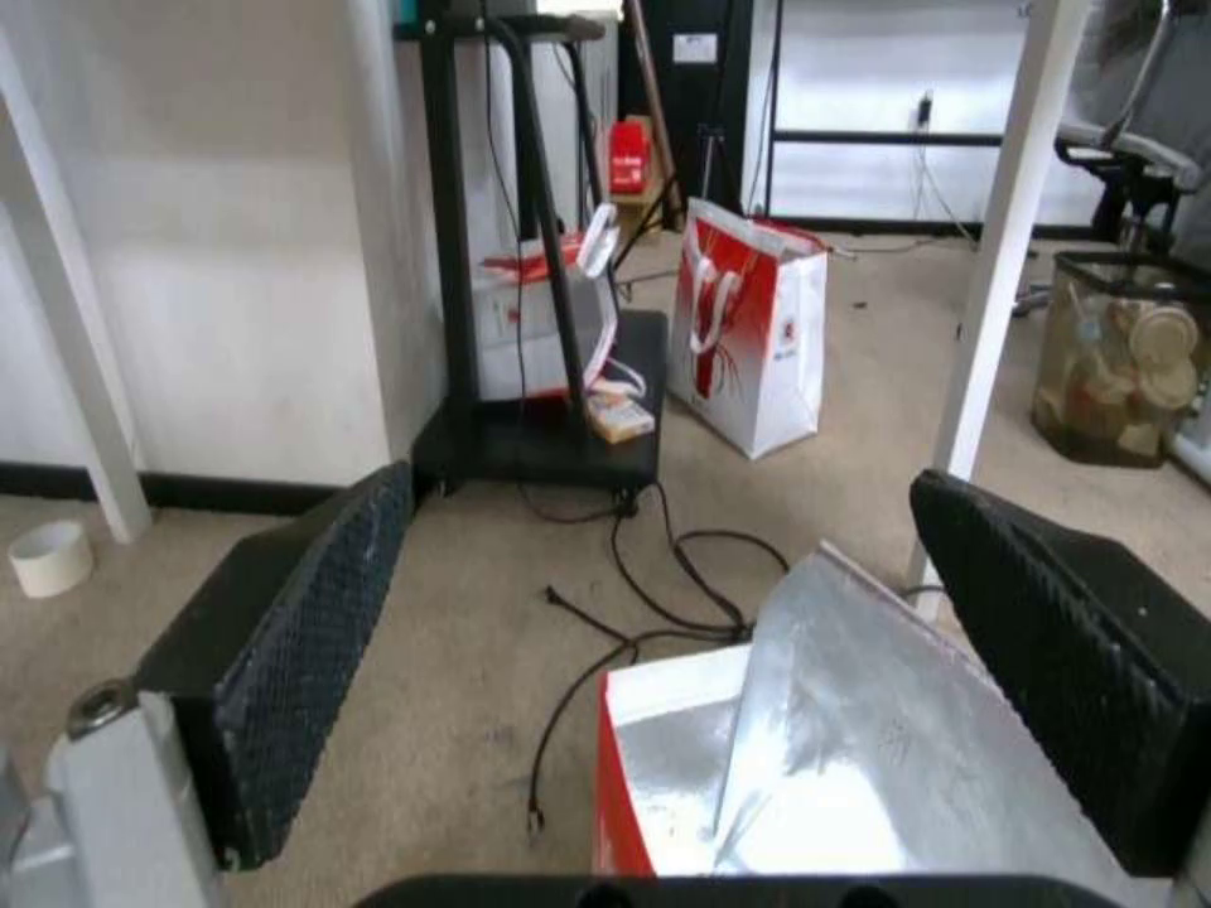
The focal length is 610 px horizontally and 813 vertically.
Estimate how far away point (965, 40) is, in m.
2.380
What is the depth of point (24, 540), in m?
0.873
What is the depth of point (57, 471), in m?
1.035
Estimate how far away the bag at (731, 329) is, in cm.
120.4
